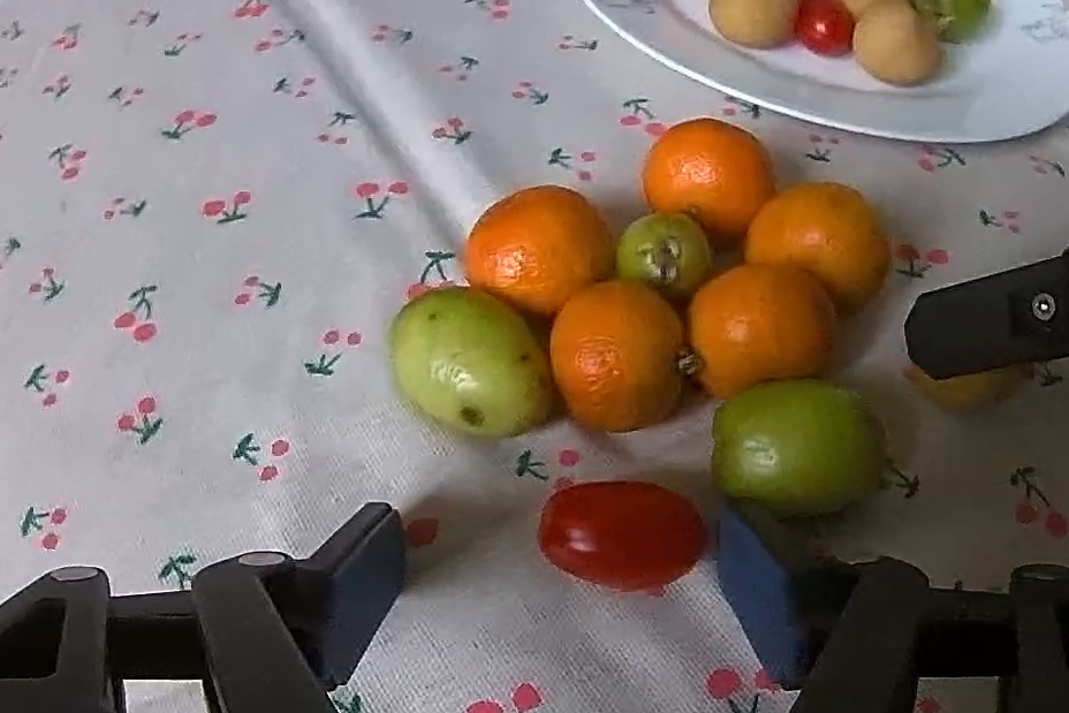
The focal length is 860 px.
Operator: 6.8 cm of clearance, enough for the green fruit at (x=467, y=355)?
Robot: Yes
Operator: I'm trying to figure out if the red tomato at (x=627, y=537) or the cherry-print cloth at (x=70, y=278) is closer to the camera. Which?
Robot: The red tomato
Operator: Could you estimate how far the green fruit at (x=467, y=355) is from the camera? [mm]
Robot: 171 mm
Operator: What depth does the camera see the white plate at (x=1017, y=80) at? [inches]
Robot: 10.5 in
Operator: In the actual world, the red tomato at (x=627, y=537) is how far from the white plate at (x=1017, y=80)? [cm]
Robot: 22.3 cm
